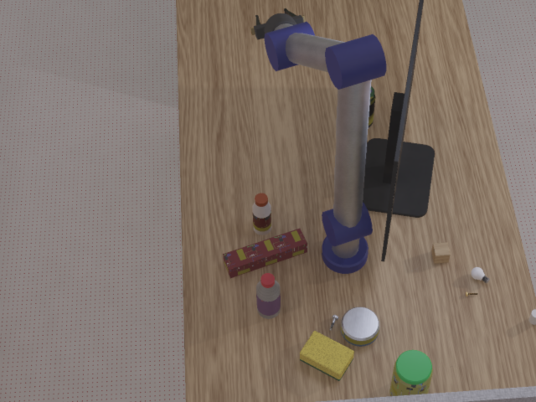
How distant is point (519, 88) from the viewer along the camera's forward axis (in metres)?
3.983

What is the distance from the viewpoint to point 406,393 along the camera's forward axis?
2170mm

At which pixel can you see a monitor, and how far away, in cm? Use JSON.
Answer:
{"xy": [410, 164], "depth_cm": 260.0}

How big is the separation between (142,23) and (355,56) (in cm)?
244.2

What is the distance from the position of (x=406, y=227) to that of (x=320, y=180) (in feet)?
0.802

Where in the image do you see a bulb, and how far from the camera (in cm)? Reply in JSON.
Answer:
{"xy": [479, 275], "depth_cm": 239.8}

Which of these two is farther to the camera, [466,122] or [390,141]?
[466,122]

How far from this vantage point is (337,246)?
238.9 cm

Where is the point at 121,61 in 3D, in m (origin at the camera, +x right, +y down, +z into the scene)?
(-0.569, -0.540, 4.101)

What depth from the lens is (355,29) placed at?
9.460 feet

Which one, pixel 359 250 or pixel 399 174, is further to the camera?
pixel 399 174

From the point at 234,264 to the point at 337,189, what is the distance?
333mm

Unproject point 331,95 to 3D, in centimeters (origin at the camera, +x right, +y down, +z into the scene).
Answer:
(16.4, -27.2, 274.7)

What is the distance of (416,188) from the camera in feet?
8.391

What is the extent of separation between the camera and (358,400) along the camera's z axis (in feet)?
6.200

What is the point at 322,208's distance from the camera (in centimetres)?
254.1

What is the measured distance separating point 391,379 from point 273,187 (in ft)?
1.885

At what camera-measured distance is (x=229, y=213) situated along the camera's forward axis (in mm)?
2537
